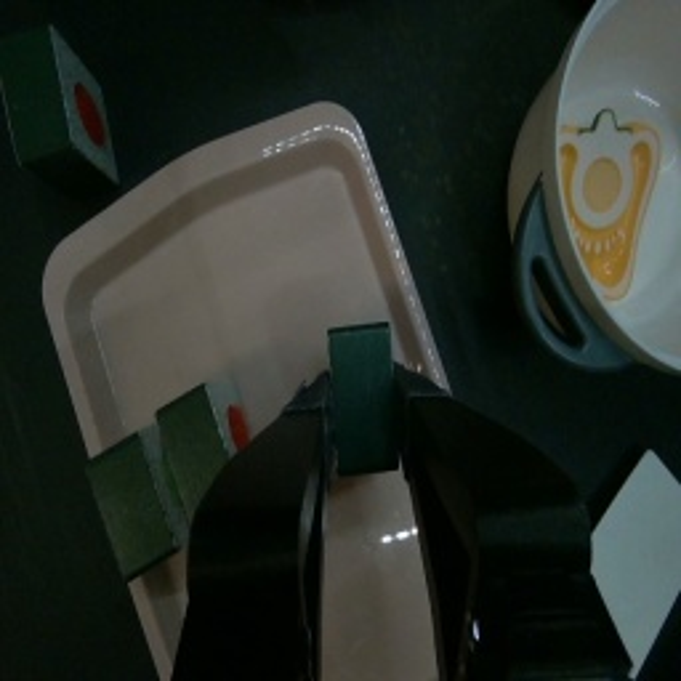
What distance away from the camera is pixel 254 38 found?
0.191 metres

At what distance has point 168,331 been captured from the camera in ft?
0.594

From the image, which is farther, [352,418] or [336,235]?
[336,235]

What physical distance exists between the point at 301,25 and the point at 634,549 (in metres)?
0.235

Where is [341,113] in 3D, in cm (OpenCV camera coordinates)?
(0.0, -7.6, 18.7)

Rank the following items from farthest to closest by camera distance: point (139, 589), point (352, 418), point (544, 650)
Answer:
point (139, 589) → point (352, 418) → point (544, 650)

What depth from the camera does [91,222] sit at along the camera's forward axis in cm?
17.6

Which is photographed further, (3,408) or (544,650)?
(3,408)

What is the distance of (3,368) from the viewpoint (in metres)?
0.176

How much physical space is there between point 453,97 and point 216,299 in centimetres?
13.0

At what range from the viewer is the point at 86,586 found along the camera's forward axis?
6.78 inches

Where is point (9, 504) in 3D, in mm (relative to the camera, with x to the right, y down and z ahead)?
(-139, 52, 173)

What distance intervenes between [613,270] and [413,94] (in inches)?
4.26

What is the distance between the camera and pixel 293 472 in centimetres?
8.6

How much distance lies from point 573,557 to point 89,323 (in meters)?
0.186

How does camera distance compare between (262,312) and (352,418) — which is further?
(262,312)

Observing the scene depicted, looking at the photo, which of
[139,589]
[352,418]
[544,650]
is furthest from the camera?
[139,589]

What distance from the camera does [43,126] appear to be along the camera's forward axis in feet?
0.496

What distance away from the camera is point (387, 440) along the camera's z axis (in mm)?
128

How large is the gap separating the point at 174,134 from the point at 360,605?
17.6cm

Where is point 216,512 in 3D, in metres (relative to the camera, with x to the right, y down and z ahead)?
(-0.023, 0.023, 0.075)

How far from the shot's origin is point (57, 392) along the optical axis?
17.6cm

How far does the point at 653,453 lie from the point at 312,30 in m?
0.215
